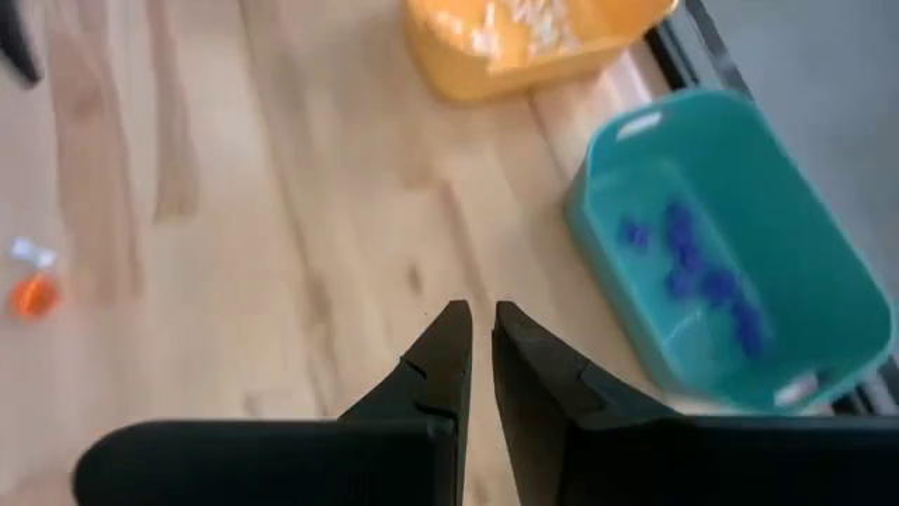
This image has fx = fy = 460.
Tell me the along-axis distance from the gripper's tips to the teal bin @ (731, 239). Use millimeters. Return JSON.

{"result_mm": 245}

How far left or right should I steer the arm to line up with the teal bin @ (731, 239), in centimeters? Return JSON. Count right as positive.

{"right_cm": 21.6}

